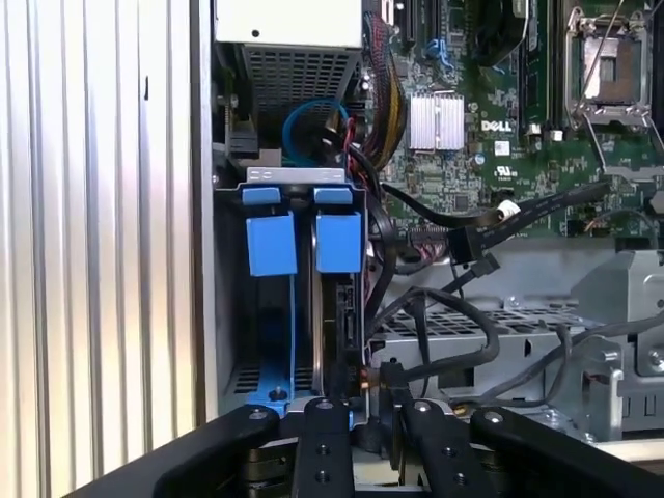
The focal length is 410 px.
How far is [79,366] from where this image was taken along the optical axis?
321mm

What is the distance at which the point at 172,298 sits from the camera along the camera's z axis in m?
0.329

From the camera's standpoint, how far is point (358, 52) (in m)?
0.179

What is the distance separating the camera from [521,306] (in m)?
0.356

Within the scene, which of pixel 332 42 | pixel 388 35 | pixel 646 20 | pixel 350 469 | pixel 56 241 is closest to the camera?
pixel 350 469

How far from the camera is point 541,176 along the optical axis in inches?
13.44

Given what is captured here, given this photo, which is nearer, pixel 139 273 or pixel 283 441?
pixel 283 441

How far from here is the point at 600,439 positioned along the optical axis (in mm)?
209

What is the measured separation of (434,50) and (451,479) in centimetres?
31.6

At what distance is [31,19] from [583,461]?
1.388ft

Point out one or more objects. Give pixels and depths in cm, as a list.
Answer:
- disk [341, 244]: 18.7 cm

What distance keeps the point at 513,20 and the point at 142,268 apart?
1.046 feet

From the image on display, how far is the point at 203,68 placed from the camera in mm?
164

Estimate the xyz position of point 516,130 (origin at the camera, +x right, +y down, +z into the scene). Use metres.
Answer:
(0.151, -0.102, 0.336)

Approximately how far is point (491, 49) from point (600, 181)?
0.515 ft

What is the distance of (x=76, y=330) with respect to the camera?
1.049 feet

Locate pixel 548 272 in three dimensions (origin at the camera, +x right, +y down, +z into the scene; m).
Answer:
(0.190, 0.017, 0.359)

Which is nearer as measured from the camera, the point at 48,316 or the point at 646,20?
the point at 48,316
